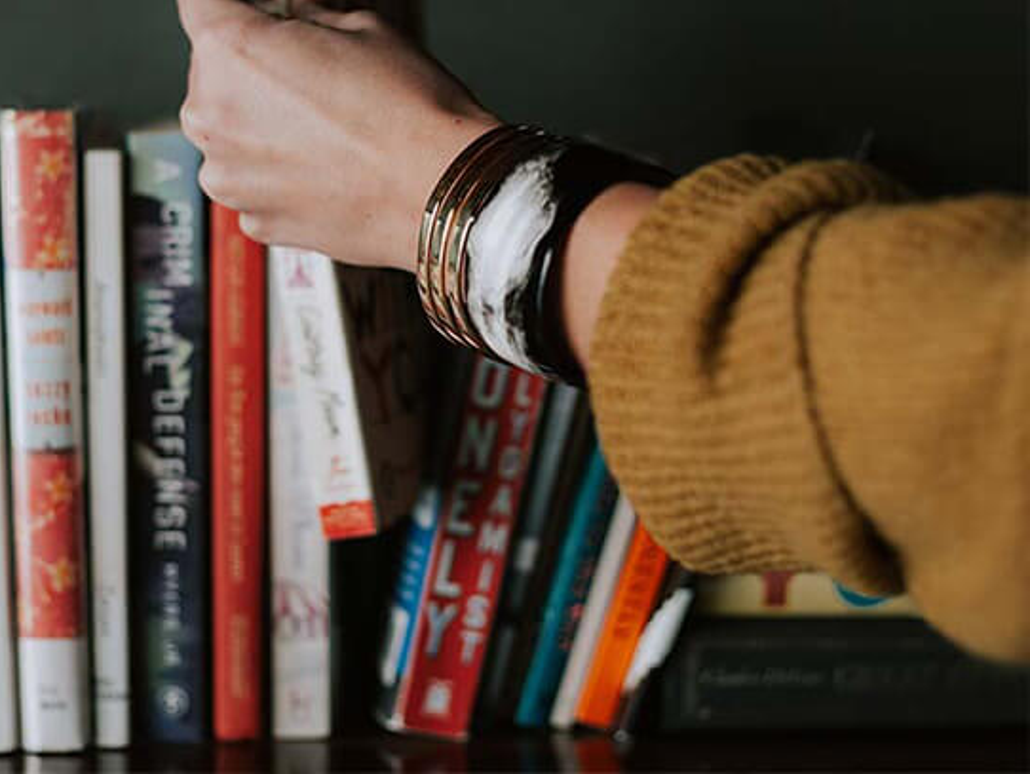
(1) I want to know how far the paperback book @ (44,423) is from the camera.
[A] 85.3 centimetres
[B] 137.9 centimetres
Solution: [A] 85.3 centimetres
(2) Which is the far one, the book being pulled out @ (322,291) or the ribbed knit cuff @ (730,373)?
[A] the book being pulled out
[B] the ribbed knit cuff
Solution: [A] the book being pulled out
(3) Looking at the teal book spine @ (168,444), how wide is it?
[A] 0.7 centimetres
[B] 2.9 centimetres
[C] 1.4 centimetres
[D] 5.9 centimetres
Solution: [B] 2.9 centimetres
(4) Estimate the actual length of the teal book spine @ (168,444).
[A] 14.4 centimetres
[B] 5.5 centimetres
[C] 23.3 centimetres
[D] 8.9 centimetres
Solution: [C] 23.3 centimetres
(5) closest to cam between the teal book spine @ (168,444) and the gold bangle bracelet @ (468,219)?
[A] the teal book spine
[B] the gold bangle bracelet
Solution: [B] the gold bangle bracelet
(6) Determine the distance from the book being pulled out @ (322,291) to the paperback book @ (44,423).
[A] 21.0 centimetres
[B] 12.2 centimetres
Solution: [B] 12.2 centimetres
